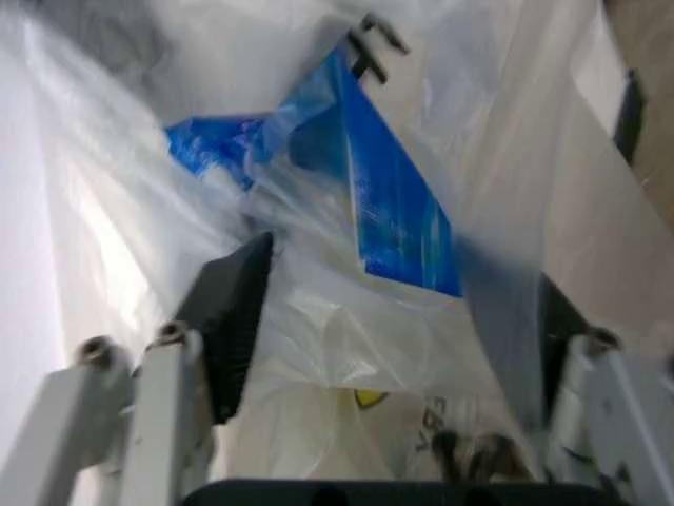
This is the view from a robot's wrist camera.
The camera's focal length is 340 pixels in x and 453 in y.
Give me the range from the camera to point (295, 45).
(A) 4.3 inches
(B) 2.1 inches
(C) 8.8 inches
C
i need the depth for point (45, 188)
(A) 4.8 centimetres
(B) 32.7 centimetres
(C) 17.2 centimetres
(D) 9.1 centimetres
C
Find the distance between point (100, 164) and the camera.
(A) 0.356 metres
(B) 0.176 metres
B
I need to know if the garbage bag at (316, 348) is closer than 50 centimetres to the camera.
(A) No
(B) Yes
B
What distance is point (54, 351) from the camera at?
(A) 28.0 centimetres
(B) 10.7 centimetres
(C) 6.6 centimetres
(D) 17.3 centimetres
D
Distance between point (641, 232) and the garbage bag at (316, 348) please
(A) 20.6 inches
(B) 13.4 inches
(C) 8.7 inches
A
